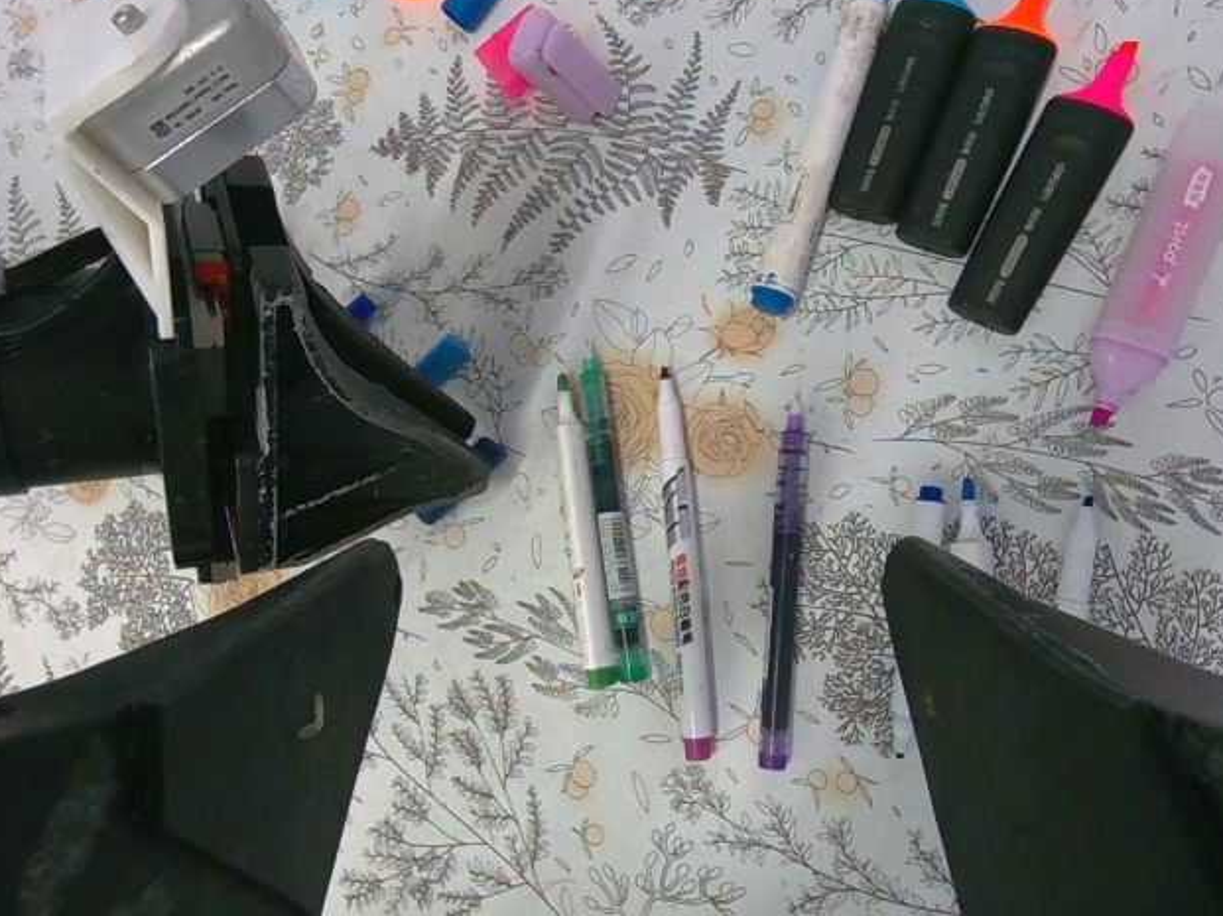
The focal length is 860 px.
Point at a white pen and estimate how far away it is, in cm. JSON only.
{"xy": [696, 710], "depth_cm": 27.9}
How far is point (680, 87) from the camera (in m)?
0.324
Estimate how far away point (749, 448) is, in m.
0.296
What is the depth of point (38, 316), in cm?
20.3
